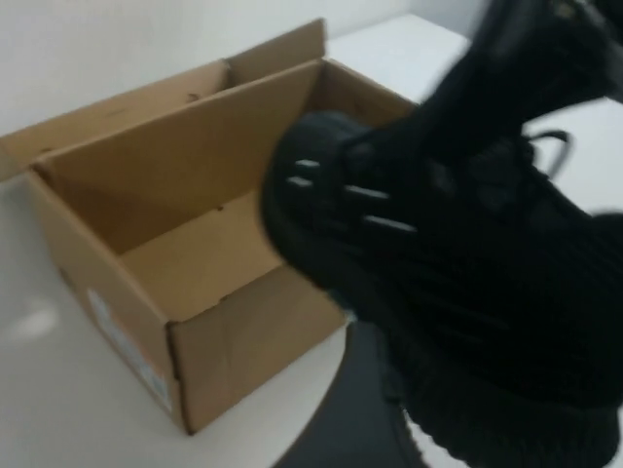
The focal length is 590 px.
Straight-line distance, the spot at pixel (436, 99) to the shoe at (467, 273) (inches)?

3.0

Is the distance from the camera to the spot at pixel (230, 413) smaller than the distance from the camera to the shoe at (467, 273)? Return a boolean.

false

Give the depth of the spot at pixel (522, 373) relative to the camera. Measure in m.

0.227

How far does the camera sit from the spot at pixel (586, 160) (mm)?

720

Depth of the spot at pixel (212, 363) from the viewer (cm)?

39.7

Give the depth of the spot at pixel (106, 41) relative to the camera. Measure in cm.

71.2

